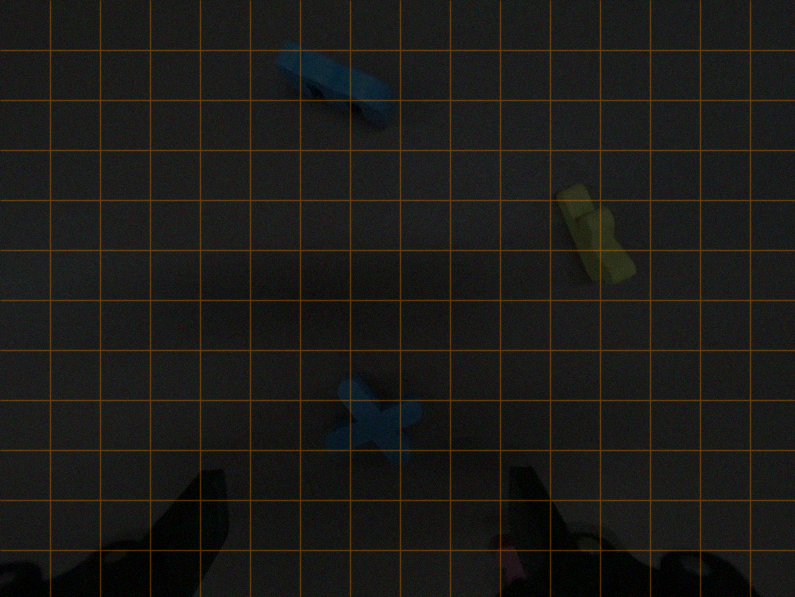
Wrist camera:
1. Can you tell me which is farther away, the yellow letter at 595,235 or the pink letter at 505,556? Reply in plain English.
I think the pink letter.
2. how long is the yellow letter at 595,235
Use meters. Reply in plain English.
0.036 m or so.
